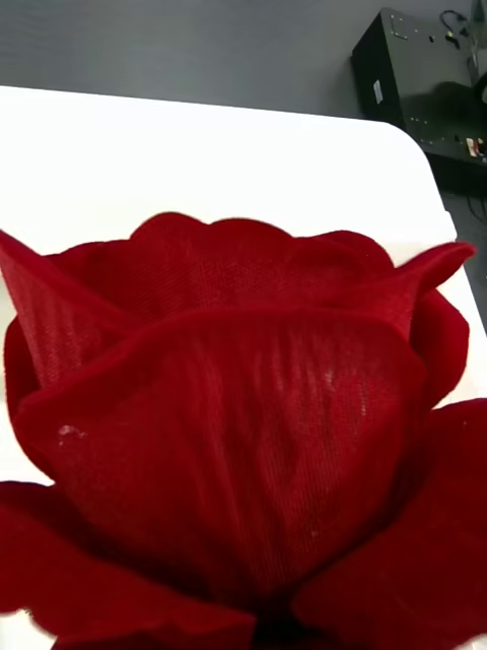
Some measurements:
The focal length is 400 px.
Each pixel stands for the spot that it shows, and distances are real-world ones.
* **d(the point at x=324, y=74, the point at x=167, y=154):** 1.55 m
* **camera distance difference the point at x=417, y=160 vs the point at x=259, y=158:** 0.08 m
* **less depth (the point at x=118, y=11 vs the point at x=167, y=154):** The point at x=167, y=154
